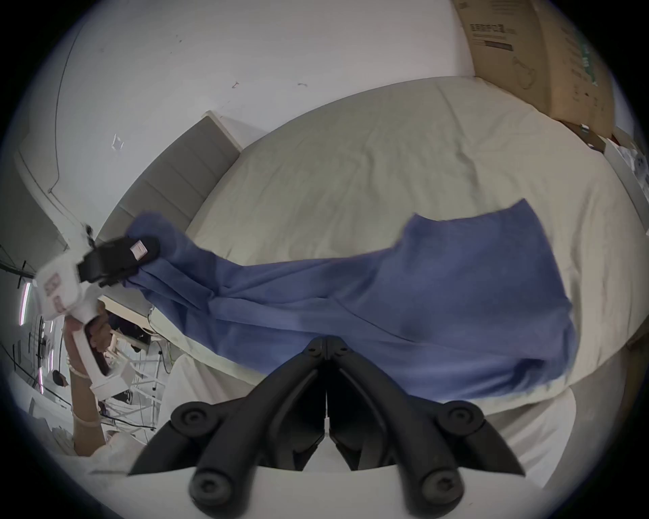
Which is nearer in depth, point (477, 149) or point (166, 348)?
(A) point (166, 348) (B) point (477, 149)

(B)

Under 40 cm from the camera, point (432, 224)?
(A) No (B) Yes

(B)

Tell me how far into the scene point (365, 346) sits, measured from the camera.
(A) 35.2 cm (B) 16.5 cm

(B)

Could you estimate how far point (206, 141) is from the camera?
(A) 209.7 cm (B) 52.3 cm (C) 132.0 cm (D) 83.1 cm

(D)

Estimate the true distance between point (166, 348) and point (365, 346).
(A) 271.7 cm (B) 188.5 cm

(B)

